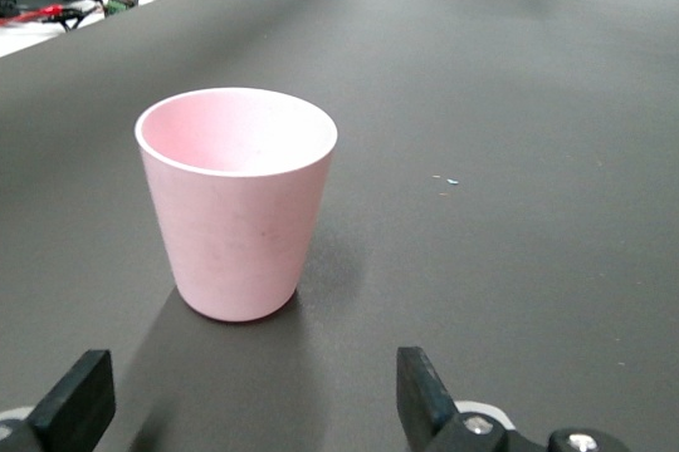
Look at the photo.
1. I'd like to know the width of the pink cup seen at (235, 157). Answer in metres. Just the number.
0.066
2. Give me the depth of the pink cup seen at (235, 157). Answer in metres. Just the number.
0.224
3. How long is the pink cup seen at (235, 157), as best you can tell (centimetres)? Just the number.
9.9
